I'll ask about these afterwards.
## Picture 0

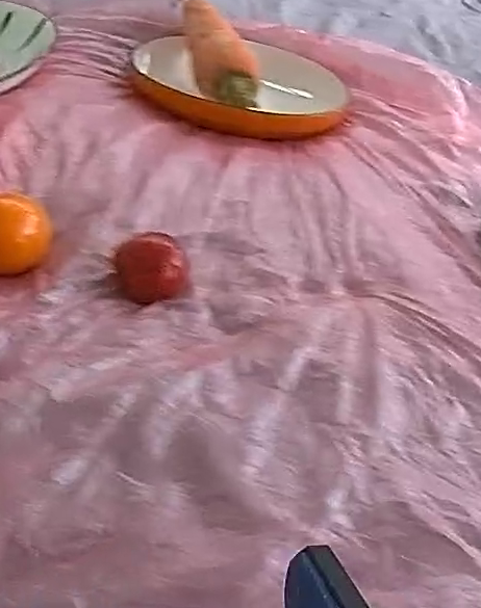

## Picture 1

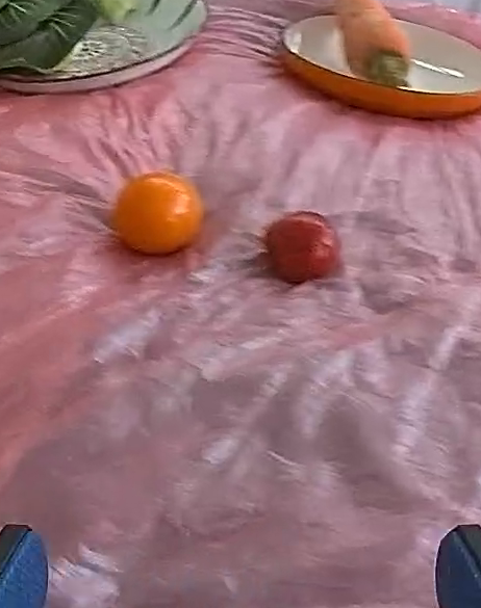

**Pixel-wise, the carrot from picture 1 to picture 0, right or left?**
left

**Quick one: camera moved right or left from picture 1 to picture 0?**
right

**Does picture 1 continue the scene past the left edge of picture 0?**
yes

